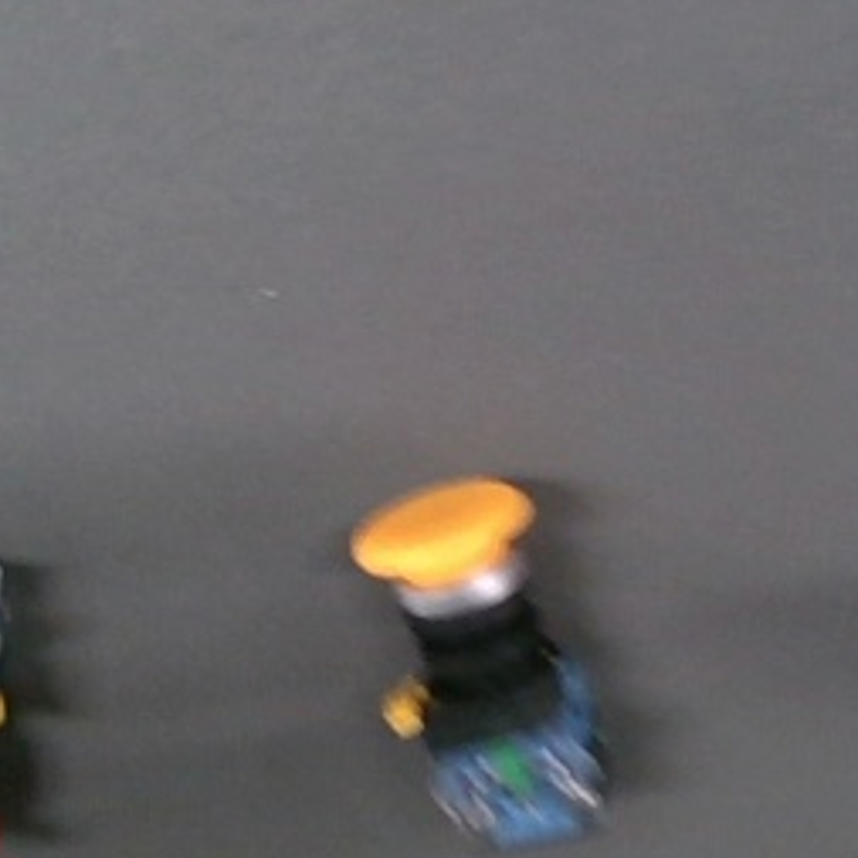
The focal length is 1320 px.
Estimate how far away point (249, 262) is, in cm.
29.6
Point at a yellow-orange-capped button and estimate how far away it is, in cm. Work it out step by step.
Position in the image: (435, 537)
Opposite edges: (366, 569), (527, 496)
Span in pixels = sqrt((527 - 366)^2 + (569 - 496)^2) = 177 px
True span: about 3.9 cm
Depth = focal length * true span / span in pixels = 1320 * 3.9 / 177 = 29.1 cm
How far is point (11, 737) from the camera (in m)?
0.334
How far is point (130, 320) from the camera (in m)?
0.302
